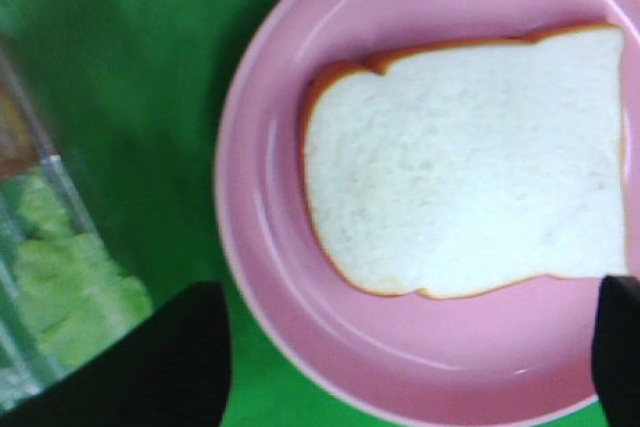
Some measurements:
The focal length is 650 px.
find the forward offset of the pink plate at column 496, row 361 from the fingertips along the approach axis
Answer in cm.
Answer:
13.3
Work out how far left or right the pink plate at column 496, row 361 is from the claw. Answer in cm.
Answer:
right: 4.0
